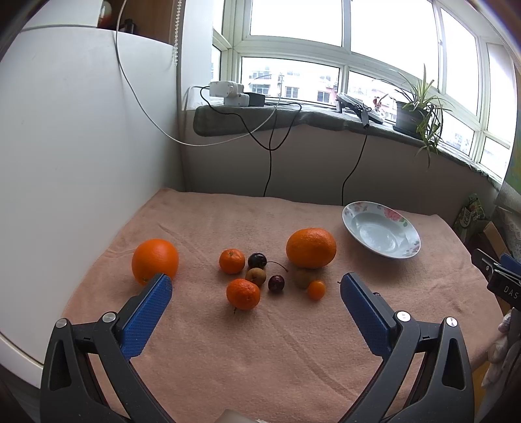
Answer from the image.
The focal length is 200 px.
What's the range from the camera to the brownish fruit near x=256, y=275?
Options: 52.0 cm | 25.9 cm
25.9 cm
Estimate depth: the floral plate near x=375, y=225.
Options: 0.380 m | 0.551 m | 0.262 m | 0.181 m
0.380 m
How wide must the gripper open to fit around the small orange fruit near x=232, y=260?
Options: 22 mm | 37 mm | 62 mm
37 mm
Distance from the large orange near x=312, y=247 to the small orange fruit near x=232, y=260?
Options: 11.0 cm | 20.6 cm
11.0 cm
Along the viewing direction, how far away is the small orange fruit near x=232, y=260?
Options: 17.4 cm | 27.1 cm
27.1 cm
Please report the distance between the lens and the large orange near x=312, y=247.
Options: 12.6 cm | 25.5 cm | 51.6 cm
25.5 cm
